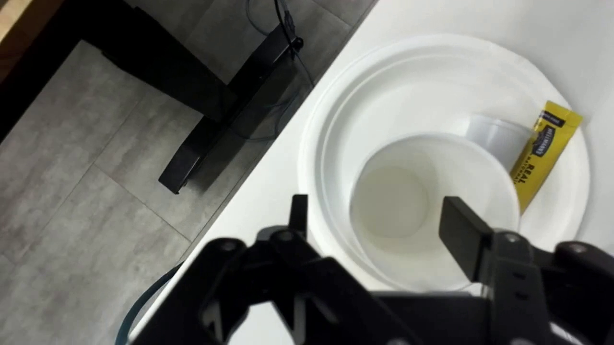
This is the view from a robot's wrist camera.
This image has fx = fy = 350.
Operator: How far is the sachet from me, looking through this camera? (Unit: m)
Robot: 0.3 m
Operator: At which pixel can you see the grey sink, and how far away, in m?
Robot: not in frame
